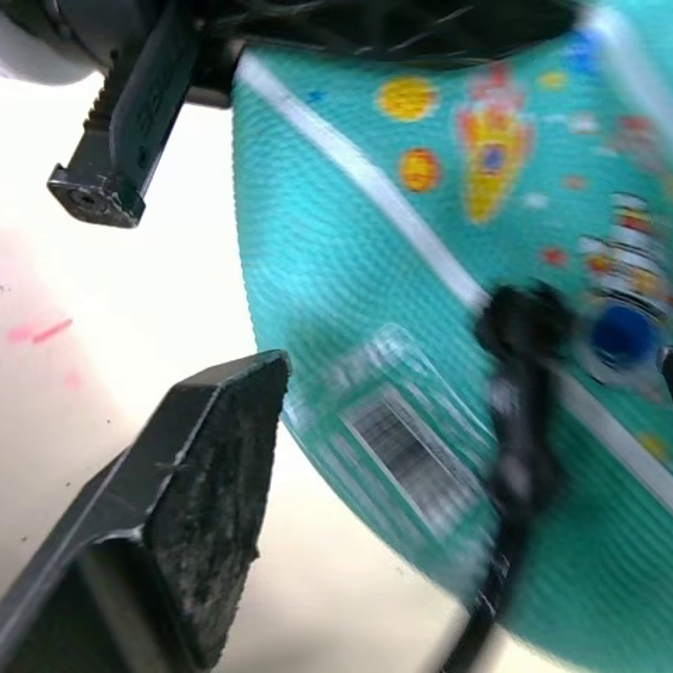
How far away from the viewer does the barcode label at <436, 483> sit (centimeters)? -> Around 12.0 centimeters.
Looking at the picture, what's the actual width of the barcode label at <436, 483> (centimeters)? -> Around 1.5 centimeters, I'd say.
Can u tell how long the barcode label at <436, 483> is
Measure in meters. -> That's around 0.032 meters.
